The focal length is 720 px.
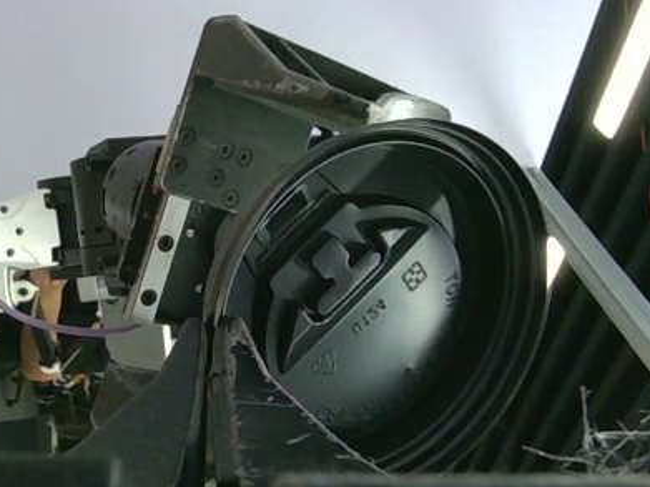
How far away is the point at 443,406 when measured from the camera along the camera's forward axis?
0.186 meters

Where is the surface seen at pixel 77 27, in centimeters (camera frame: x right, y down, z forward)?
(-26.1, -22.8, 72.3)

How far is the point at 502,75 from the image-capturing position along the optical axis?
3.013 feet

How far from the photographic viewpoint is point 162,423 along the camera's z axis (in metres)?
0.086

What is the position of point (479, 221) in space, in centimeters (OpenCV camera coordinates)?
(3.7, -0.5, 18.4)

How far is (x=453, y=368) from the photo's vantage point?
189 mm

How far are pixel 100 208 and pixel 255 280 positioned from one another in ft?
0.802

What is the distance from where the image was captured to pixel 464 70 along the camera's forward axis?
0.897m

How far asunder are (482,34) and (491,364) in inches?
29.32

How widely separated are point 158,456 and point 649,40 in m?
2.698

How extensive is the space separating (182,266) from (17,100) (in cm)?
59.8

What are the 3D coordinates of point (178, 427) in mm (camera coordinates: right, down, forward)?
(-18, 22, 85)

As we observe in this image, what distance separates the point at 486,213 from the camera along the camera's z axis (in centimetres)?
18.2

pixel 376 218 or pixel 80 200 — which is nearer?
pixel 376 218

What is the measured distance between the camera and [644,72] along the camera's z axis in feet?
8.555

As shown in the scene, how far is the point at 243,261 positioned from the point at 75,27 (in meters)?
0.654

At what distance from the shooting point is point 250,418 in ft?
0.293

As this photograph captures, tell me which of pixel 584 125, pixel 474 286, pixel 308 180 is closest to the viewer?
pixel 308 180

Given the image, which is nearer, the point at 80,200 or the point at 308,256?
the point at 308,256

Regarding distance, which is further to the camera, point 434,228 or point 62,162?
point 62,162

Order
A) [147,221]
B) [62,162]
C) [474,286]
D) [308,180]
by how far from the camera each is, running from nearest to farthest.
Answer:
1. [308,180]
2. [474,286]
3. [147,221]
4. [62,162]

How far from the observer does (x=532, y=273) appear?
0.612 ft

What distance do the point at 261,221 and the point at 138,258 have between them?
0.107 m
